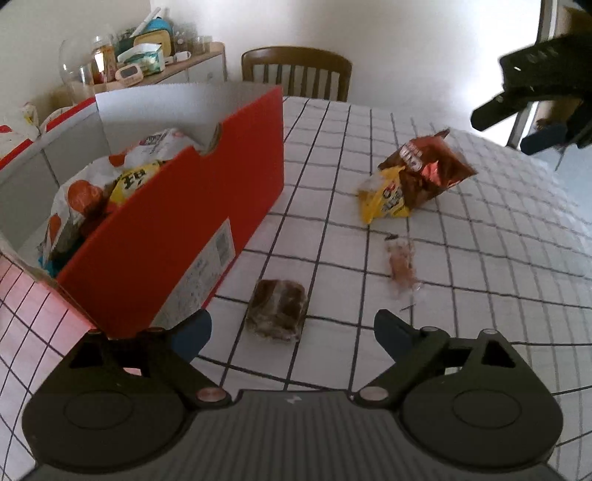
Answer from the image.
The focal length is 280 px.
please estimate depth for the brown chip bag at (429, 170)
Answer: Along the camera's viewing axis, the brown chip bag at (429, 170) is 23.3 centimetres out.
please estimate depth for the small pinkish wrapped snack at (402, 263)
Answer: Along the camera's viewing axis, the small pinkish wrapped snack at (402, 263) is 20.1 centimetres out.
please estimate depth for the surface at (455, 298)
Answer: Along the camera's viewing axis, the surface at (455, 298) is 18.6 centimetres out.
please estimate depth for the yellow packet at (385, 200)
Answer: Along the camera's viewing axis, the yellow packet at (385, 200) is 22.7 centimetres out.
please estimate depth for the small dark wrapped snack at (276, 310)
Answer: Along the camera's viewing axis, the small dark wrapped snack at (276, 310) is 15.5 centimetres out.
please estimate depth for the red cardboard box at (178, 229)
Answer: Along the camera's viewing axis, the red cardboard box at (178, 229) is 13.1 centimetres out.
